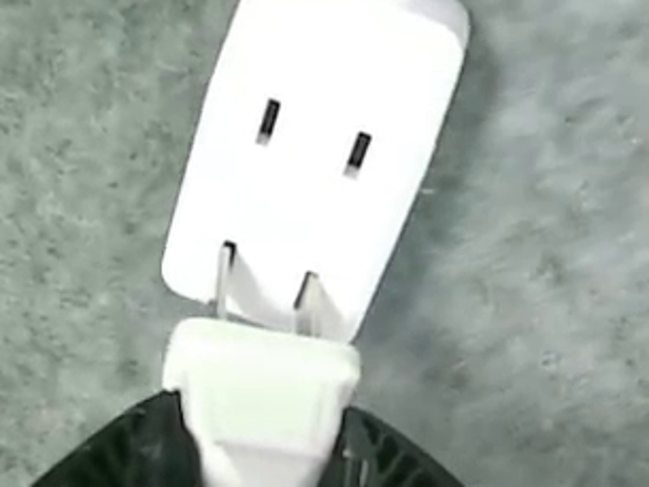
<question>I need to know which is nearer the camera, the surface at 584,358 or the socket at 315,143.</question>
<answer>Closer: the socket at 315,143</answer>
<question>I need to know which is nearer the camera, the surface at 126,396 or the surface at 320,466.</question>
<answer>Closer: the surface at 320,466</answer>
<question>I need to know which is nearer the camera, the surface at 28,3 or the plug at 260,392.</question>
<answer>Closer: the plug at 260,392</answer>
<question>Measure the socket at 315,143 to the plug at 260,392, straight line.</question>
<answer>About 3.4 cm, straight-line.</answer>
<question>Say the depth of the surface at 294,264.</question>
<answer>Roughly 13.2 cm.</answer>
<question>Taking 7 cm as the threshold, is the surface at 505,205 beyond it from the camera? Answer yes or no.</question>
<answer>Yes</answer>
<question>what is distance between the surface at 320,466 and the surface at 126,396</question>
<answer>Around 6.8 cm.</answer>
